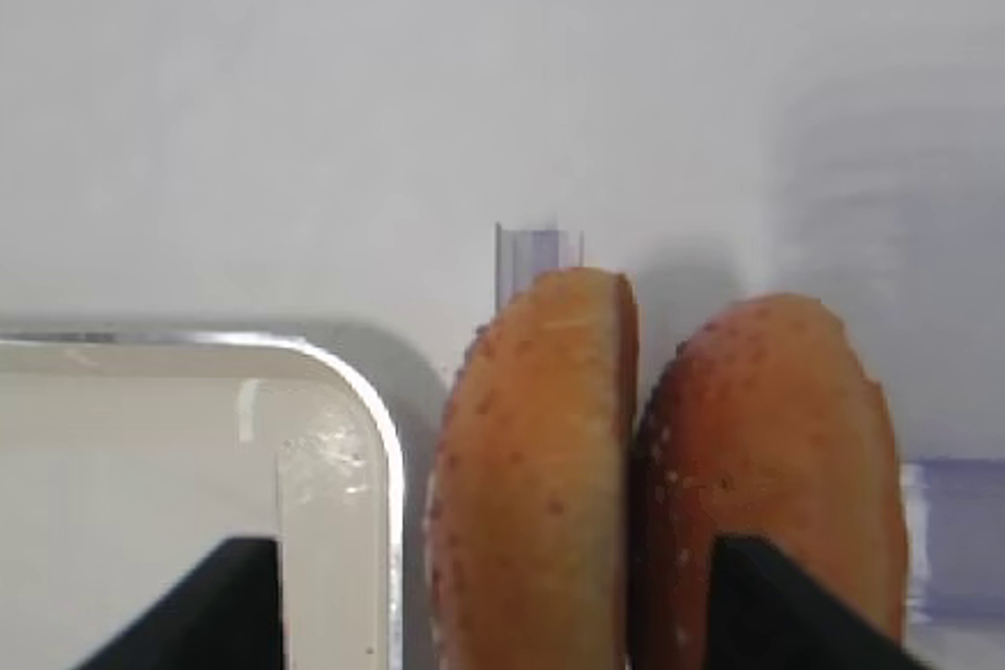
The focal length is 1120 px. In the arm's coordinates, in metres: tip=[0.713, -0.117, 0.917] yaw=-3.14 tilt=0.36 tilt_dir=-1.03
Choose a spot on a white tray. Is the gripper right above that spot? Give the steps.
White tray: at (341, 486)
Where the gripper would land: (519, 571)
Offset right in the image ≈ -0.058 m
Offset up in the image ≈ -0.008 m (measured in the arm's xy plane; from this camera angle, the point appears above the landing spot)
Image right, in the arm's axes = (cos(yaw), sin(yaw)) = (cos(-3.14), sin(-3.14)) = (-1.000, -0.002)
Image up, in the arm's axes = (-sin(yaw), cos(yaw)) = (0.002, -1.000)
Move = offset right * image right + offset up * image up = -0.058 * (-1.000, -0.002) + (-0.008) * (0.002, -1.000) = (0.058, 0.008) m
Target = tip + move = (0.713, -0.117) + (0.058, 0.008) = (0.771, -0.109) m
Length of the move = sqrt(0.058^2 + 0.008^2) = 0.059 m
Lined up (within 0.02 m)? 0.059 >= 0.02, so no
